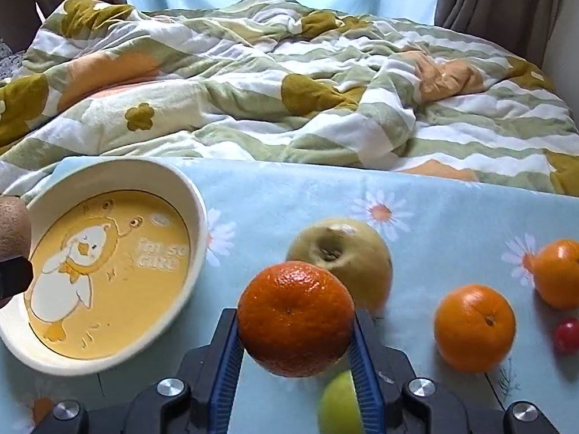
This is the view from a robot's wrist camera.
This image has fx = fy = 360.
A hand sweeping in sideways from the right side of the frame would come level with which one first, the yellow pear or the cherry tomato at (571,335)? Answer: the cherry tomato
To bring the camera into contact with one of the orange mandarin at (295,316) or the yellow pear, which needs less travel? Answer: the orange mandarin
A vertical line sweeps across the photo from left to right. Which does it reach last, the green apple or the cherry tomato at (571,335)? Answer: the cherry tomato
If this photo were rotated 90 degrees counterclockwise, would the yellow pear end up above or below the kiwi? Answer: above
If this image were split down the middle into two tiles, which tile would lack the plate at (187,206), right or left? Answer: right
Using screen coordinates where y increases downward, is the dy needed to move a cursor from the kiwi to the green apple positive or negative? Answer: positive
